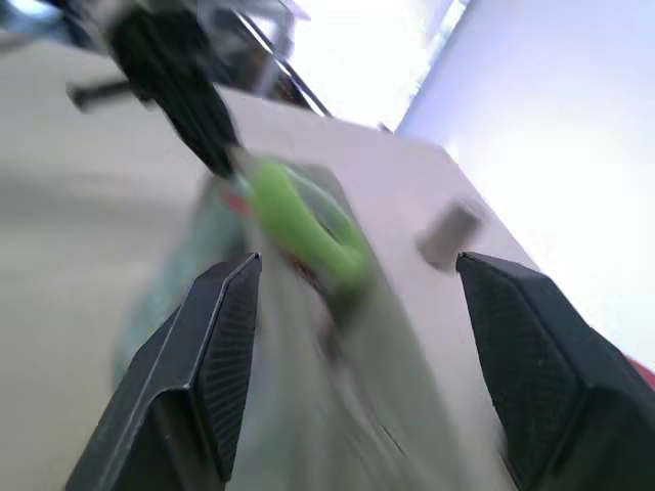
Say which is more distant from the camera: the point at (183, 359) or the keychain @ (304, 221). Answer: keychain @ (304, 221)
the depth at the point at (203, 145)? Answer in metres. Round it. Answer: 0.24
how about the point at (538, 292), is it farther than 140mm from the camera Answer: No
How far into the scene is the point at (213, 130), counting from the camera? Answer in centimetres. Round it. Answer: 24
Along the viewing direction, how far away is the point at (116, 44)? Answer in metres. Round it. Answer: 0.22
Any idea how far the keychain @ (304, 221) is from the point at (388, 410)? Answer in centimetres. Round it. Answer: 8
